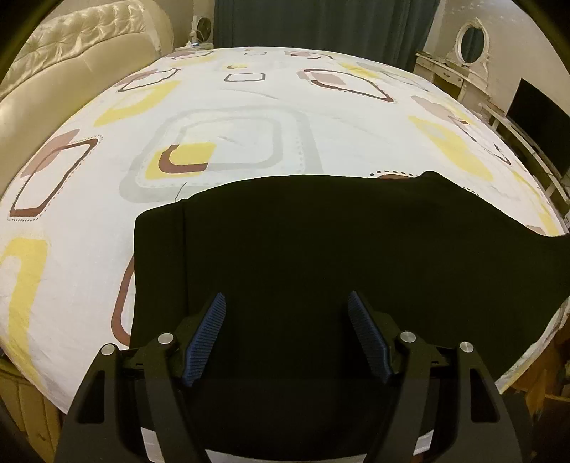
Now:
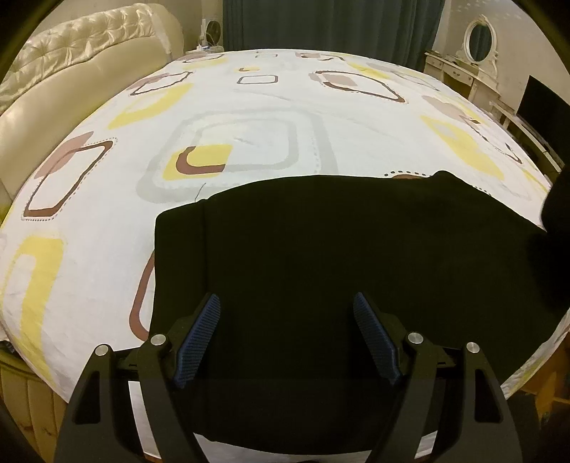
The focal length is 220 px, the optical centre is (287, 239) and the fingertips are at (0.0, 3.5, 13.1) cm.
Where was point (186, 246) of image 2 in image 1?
[165, 249]
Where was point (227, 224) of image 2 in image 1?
[207, 226]
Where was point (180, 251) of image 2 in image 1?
[159, 254]
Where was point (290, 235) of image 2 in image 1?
[271, 237]
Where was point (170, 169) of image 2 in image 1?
[152, 168]
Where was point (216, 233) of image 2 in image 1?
[195, 234]
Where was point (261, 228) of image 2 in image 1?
[241, 230]
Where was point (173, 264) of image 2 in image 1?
[153, 267]
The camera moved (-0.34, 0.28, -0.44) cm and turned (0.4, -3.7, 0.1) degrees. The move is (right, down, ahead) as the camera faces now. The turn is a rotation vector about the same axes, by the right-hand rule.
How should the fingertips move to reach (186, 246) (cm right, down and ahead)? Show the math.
Same point in image 1: (165, 249)
Lens distortion: too large to triangulate
Depth by eye ~ 14.2 cm
Right of the camera ~ -7.0 cm
Down from the camera ~ 0.5 cm
From the fingertips = (right, down, depth) - fingertips = (-7.0, 0.5, 14.2) - (0.0, 3.5, 13.1) = (-7.0, -3.0, 1.1) cm
Between the fingers? no
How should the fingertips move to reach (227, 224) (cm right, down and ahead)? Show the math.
Same point in image 1: (207, 226)
Lens distortion: small
Corrected for the turn = (207, 226) rotated by (-0.4, 3.7, -0.1) degrees = (223, 228)
Disparity in x = 223 - 227 = -4 px, too small to triangulate
Depth by eye ~ 14.9 cm
Right of the camera = (x - centre x) * depth / focal length = (227 - 287) * 14.9 / 220 = -4.1 cm
Down from the camera = (y - centre y) * depth / focal length = (224 - 239) * 14.9 / 220 = -1.0 cm
From the fingertips = (right, down, depth) - fingertips = (-4.1, -1.0, 14.9) - (0.0, 3.5, 13.1) = (-4.1, -4.5, 1.8) cm
Between the fingers? no
